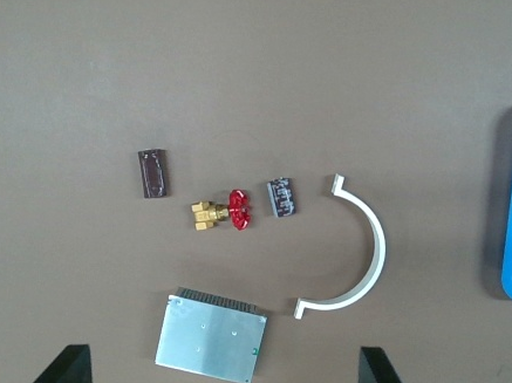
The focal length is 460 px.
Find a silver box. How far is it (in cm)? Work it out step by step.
Location: (211, 333)
Endpoints: (163, 324), (259, 346)
Span in pixels = √((259 − 163)² + (346 − 324)²) = 98 px
Actual span ≈ 12.8 cm
Depth = focal length × actual span / span in pixels = 460 × 12.8 / 98 = 60.1 cm
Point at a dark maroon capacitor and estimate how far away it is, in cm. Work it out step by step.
Location: (151, 159)
Endpoints: (151, 149), (155, 197)
Span in pixels = √((155 − 151)² + (197 − 149)²) = 48 px
Actual span ≈ 6.1 cm
Depth = focal length × actual span / span in pixels = 460 × 6.1 / 48 = 58.5 cm
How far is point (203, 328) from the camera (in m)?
0.590
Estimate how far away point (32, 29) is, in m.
0.582
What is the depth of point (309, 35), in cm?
58.3
